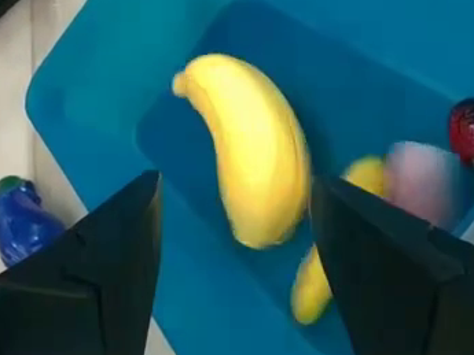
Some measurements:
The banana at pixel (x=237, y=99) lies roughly 8 centimetres from the fingertips.
